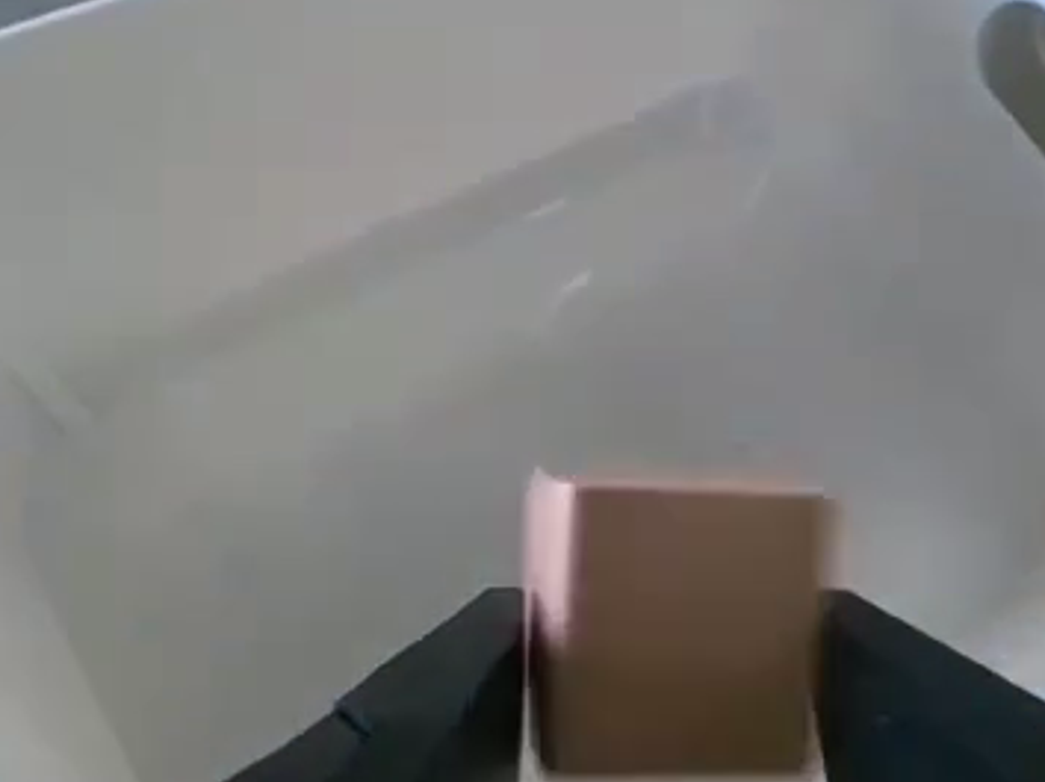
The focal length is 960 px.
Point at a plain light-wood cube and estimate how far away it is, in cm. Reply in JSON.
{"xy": [674, 656], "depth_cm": 9.1}
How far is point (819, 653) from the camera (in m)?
0.10
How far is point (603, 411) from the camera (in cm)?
19.5
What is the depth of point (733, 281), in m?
0.21
